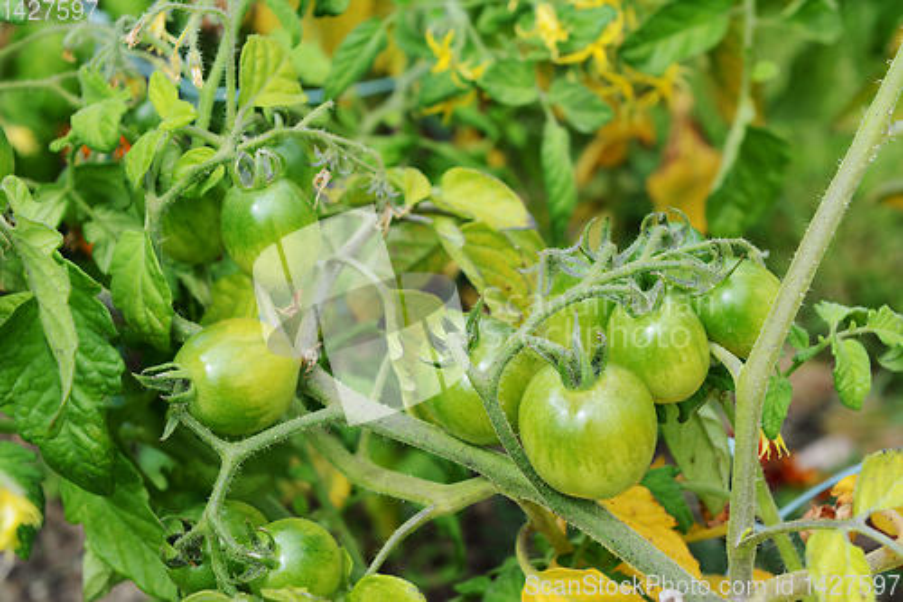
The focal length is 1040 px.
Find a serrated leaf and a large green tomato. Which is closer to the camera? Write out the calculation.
Serrated leaf: at (123, 530), depth: about 42.0 cm
Large green tomato: at (589, 432), depth: about 33.0 cm
Depths: 33.0 < 42.0
Closer: large green tomato
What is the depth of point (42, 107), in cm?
58.7
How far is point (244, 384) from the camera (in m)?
0.366
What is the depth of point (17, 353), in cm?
38.3
